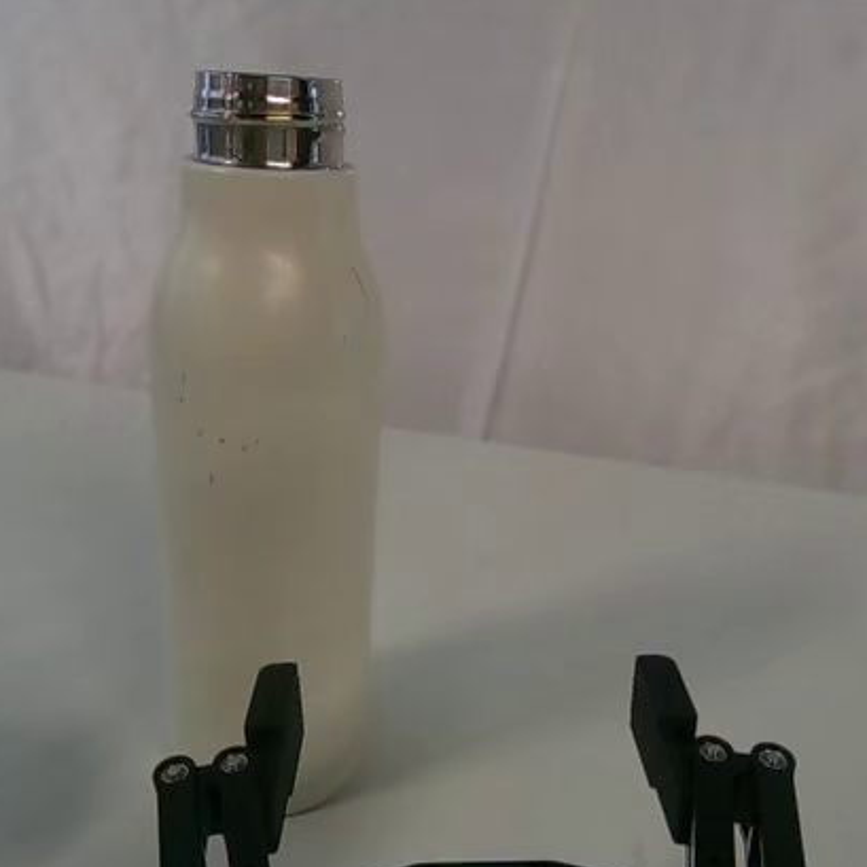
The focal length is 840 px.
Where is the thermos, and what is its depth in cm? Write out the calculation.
Pixel: (268, 480)
Edges: (157, 441), (380, 441)
Size in pixels = 380 - 157 = 223 px
True size ≈ 6.4 cm
Distance = focal length * true size / size in pixels = 840 * 6.4 / 223 = 24.1 cm
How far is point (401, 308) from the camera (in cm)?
59.8
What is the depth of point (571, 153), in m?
0.537
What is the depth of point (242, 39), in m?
0.563
